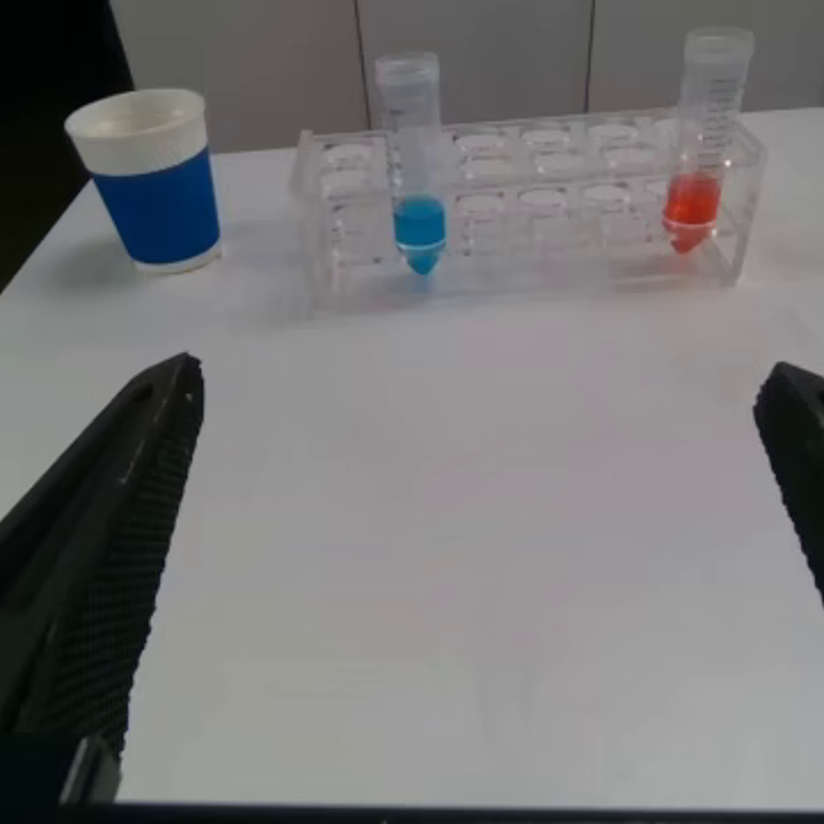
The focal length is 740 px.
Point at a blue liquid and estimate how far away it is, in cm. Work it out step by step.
Location: (420, 232)
Edge pixels: (420, 195), (420, 273)
Apparent size = 273 − 195 = 78 px
Actual size ≈ 4.2 cm
Depth = focal length × actual size / apparent size = 740 × 4.2 / 78 = 39.8 cm
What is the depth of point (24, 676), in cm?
6.7
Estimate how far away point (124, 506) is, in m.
0.087
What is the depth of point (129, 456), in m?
0.092
